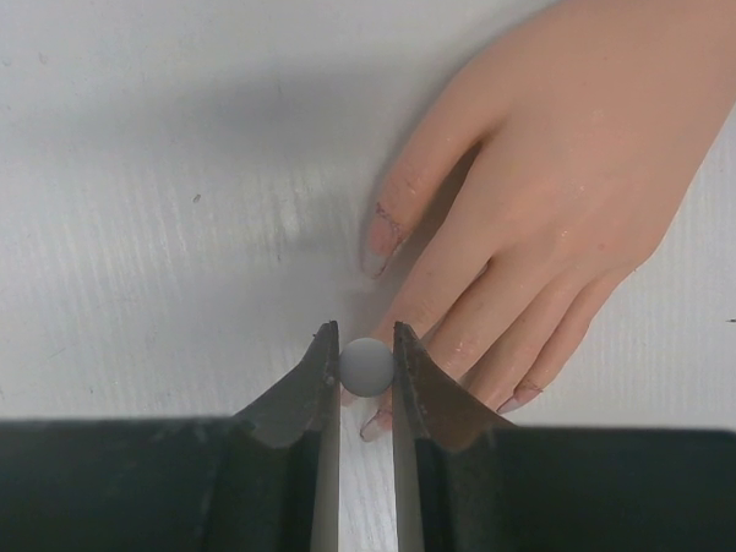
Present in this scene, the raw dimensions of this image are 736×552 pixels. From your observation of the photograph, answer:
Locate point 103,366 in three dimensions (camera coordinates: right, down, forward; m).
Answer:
(-0.100, 0.034, 0.181)

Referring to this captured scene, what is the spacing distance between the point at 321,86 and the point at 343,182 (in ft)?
0.112

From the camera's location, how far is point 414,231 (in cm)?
17.4

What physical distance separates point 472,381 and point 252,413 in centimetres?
11.6

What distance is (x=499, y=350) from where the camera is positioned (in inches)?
6.59

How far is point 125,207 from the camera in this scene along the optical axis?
0.562ft

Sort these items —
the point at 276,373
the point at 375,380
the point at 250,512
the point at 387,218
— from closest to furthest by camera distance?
the point at 250,512
the point at 375,380
the point at 387,218
the point at 276,373

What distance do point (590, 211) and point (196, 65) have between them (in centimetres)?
13.8

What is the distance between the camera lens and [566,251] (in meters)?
0.146

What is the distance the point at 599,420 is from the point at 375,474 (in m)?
0.094

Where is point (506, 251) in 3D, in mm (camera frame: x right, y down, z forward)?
(43, -8, 148)

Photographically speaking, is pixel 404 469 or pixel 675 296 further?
pixel 675 296

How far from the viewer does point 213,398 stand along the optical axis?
18.5cm

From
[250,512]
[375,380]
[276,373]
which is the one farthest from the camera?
[276,373]

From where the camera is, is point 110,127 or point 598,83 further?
point 110,127

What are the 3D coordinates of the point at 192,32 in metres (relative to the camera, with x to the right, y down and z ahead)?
(-0.060, -0.083, 0.162)

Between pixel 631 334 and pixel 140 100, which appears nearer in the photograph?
pixel 140 100

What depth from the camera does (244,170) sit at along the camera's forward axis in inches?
6.72

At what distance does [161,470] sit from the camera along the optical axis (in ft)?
0.107

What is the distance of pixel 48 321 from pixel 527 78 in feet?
0.609

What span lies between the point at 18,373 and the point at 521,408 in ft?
0.639

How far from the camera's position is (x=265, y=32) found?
163 mm

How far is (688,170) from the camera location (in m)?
0.146
